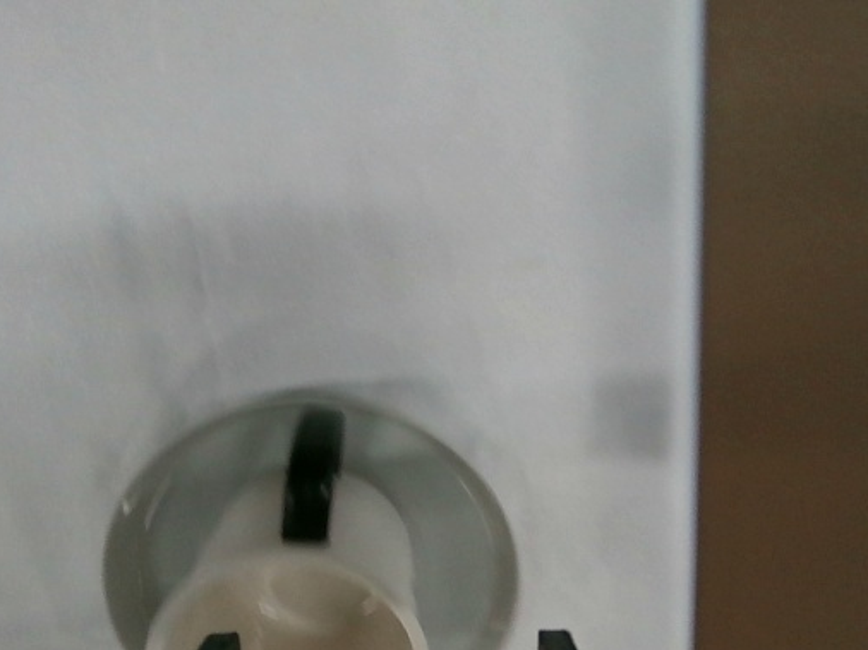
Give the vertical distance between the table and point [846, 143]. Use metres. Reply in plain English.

It's 0.00m up.

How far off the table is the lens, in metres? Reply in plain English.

The camera is at 0.28m.

